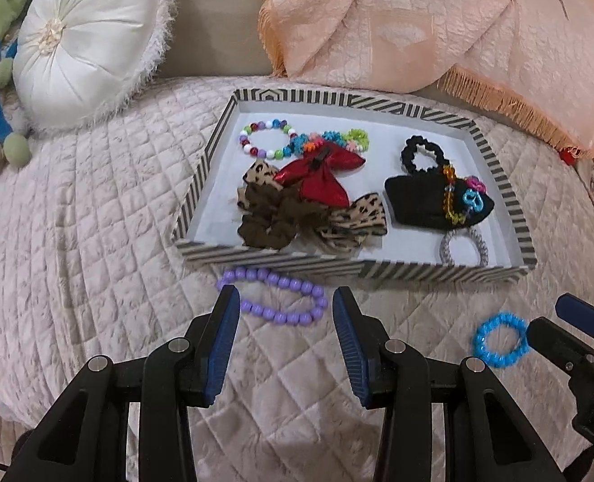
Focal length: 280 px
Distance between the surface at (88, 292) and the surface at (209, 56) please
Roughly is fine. approx. 457 mm
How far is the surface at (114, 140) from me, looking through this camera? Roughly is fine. approx. 320 mm
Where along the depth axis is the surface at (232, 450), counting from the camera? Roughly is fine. approx. 149 mm
